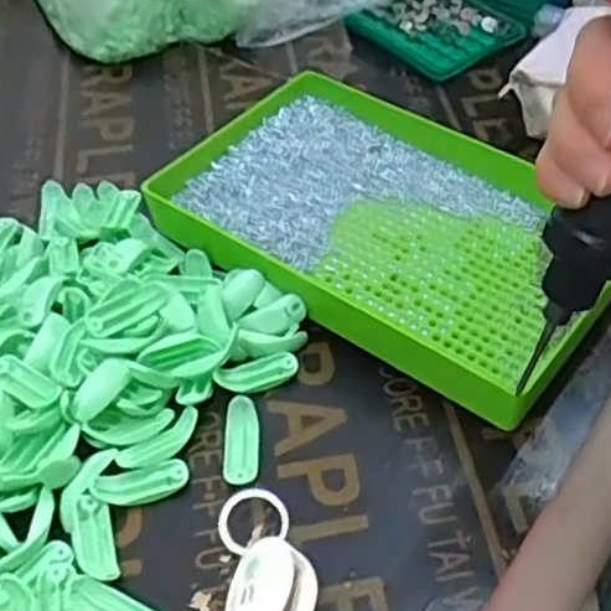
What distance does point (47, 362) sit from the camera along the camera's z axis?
15.17 inches

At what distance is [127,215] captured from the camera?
1.574ft

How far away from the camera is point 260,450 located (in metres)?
0.376

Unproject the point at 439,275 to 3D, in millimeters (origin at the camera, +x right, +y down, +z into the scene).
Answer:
(73, -16, 431)

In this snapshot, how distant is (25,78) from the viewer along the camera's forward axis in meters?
0.605

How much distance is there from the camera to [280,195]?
46.5 centimetres

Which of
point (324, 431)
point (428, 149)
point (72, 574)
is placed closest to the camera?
point (72, 574)

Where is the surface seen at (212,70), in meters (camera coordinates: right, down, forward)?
(-0.065, -0.169, 0.593)

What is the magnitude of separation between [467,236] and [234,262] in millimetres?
132

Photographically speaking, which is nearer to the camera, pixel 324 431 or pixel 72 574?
pixel 72 574

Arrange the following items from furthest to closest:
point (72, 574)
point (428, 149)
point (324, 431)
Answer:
point (428, 149) > point (324, 431) > point (72, 574)

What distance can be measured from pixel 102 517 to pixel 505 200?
0.278 meters

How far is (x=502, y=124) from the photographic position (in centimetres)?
53.6

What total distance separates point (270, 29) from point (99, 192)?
0.209 metres

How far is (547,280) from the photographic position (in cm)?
28.2

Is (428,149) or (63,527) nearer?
(63,527)

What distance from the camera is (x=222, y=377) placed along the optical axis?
0.398 meters

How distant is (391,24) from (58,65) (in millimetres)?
248

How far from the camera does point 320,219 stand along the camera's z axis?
458mm

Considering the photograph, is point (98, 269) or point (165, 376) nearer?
point (165, 376)

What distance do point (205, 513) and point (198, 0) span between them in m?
0.397

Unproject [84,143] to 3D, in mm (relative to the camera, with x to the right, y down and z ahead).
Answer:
(-143, -106, 549)

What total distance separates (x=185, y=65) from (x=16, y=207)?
0.171m
